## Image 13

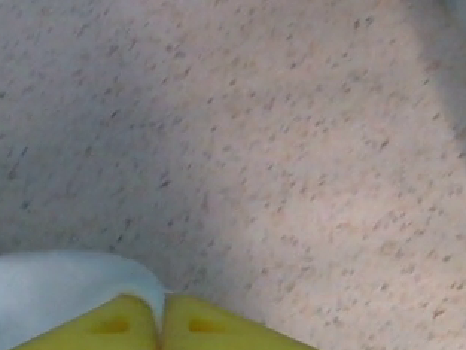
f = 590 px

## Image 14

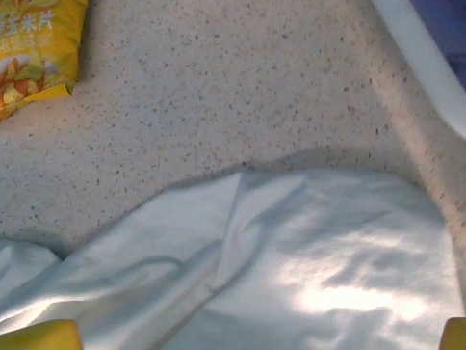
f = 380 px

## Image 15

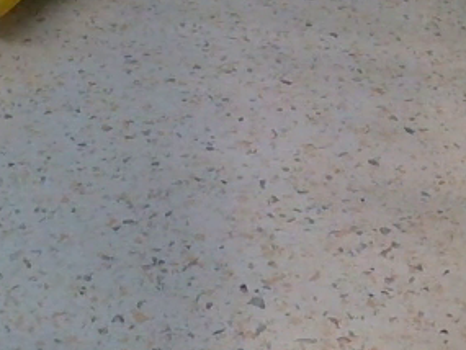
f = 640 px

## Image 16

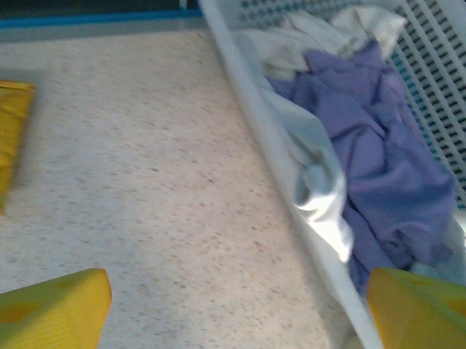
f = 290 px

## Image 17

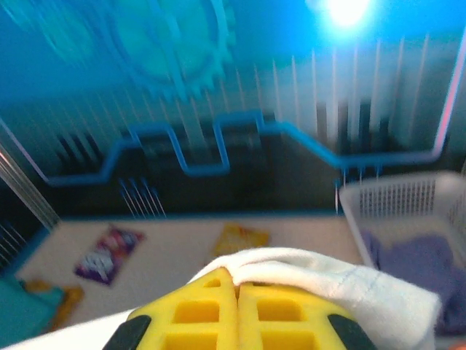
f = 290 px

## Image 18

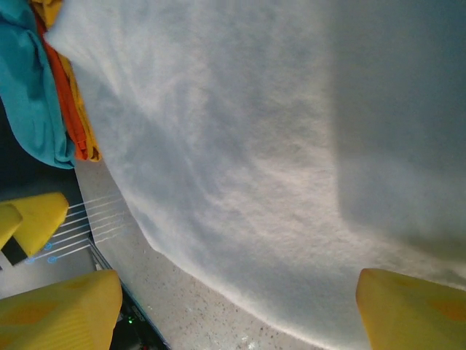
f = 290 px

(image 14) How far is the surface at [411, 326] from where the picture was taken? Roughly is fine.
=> It's about 22 cm away.
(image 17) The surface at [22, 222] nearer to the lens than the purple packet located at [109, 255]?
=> No.
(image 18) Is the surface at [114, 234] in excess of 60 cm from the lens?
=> No.
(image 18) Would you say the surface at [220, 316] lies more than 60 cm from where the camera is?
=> No.
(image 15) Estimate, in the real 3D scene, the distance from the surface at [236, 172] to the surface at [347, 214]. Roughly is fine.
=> About 4 cm apart.
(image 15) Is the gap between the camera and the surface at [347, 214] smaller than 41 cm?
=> Yes.
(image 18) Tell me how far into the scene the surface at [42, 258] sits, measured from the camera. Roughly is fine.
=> Depth: 64 cm.
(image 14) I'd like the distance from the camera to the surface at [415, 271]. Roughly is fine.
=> 21 cm, roughly.
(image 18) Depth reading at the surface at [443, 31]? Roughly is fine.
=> The surface at [443, 31] sits about 8 cm away.
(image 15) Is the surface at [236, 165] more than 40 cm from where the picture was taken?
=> No.
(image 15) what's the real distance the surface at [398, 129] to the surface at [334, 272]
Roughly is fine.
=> Close to 8 cm.
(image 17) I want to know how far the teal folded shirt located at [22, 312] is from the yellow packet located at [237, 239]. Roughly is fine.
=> roughly 49 cm
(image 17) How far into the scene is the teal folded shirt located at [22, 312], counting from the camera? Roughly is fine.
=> Close to 61 cm.
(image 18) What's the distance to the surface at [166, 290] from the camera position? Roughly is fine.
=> It's about 33 cm away.
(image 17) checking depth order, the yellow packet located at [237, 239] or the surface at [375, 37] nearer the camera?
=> The surface at [375, 37], it seems.
